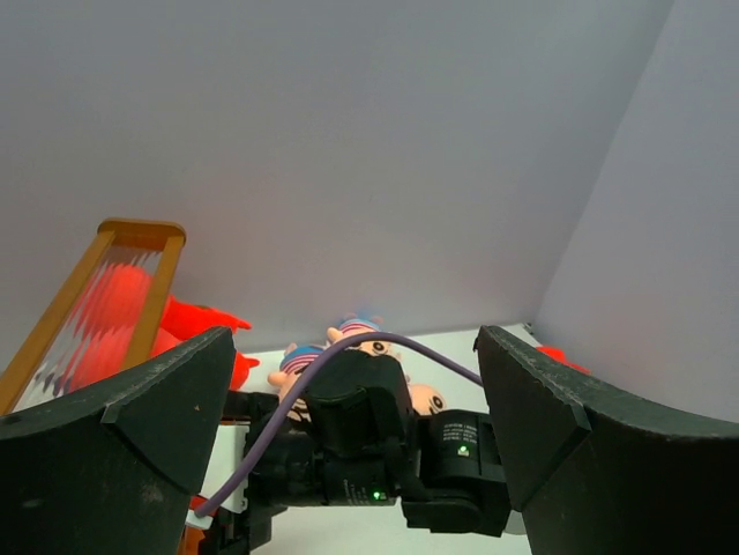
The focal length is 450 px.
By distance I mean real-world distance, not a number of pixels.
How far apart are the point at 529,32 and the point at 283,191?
0.481 m

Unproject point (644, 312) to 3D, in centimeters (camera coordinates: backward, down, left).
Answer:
(-91.6, 5.9, -55.7)

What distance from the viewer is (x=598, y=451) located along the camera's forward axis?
7.1 centimetres

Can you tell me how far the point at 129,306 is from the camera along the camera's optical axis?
1.723 ft

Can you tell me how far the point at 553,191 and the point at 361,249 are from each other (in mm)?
442

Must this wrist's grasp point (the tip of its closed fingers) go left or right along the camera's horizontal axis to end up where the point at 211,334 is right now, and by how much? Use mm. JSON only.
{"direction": "left", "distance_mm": 42}

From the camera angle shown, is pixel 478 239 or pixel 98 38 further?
pixel 478 239

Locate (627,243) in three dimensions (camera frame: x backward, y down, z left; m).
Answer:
(-0.942, -0.085, -0.535)

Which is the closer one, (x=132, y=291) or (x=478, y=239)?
(x=132, y=291)

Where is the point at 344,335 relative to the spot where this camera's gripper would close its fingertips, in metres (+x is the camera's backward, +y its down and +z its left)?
(-0.732, 0.084, 0.049)

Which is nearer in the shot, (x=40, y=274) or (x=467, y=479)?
(x=467, y=479)

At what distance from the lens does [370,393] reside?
293 mm

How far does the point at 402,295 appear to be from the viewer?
96.0 cm

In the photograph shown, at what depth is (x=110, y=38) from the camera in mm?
533

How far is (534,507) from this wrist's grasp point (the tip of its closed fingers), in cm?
7.3

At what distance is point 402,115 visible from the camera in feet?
2.408

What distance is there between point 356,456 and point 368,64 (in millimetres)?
568

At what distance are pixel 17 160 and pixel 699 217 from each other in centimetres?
107.2

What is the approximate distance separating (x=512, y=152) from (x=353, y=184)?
32.4 centimetres

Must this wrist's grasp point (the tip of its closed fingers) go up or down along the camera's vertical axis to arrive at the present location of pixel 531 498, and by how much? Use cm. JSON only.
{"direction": "down", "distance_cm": 3.2}

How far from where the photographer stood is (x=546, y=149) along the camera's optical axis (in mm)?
892

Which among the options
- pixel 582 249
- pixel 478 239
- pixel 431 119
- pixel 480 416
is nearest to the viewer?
pixel 480 416

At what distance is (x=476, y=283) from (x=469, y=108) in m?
0.402

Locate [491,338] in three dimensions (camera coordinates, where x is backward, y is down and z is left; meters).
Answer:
(-0.134, 0.016, -0.035)

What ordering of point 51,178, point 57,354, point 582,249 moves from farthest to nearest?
point 582,249
point 51,178
point 57,354

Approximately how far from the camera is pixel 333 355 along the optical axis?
13.25 inches

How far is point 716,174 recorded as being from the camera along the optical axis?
2.572 ft
